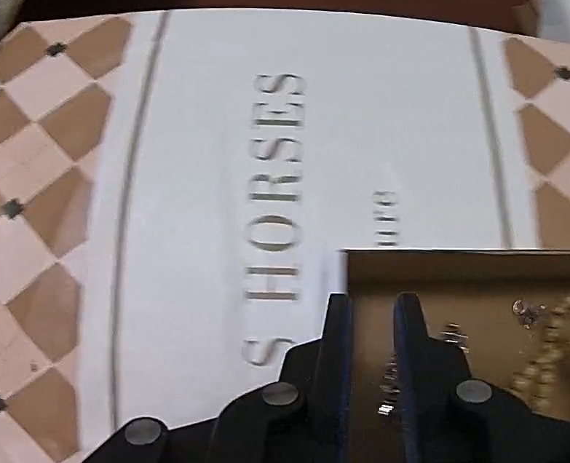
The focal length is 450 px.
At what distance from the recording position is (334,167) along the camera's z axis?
25.9 centimetres

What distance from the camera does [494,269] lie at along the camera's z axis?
0.679 ft

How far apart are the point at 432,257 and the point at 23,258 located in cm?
23.4

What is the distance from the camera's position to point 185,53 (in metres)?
0.28

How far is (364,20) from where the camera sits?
0.946 feet

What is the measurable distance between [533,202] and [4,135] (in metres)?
0.36

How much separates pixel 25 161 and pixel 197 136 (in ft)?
0.40

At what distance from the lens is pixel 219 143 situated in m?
0.26

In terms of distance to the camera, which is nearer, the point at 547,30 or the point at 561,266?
the point at 561,266

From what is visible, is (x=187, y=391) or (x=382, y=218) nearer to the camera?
(x=187, y=391)

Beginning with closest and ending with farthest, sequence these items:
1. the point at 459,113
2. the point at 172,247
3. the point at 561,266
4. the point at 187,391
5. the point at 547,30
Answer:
1. the point at 561,266
2. the point at 187,391
3. the point at 172,247
4. the point at 459,113
5. the point at 547,30

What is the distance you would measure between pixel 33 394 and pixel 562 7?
903 millimetres

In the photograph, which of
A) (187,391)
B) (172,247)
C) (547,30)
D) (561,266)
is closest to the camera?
(561,266)

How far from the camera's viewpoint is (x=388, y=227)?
250mm

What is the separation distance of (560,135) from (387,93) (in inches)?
5.08

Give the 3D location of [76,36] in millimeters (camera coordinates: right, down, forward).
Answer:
(-163, -138, 286)

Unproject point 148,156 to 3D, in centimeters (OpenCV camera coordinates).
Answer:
(-8.4, -4.4, 26.1)

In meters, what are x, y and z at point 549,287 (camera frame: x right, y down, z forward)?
(0.157, 0.037, 0.234)

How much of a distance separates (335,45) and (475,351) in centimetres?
21.4

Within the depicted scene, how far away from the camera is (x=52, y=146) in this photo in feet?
0.86

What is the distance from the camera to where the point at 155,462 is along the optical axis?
0.07 metres

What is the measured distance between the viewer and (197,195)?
25.5cm

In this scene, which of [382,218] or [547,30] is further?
[547,30]
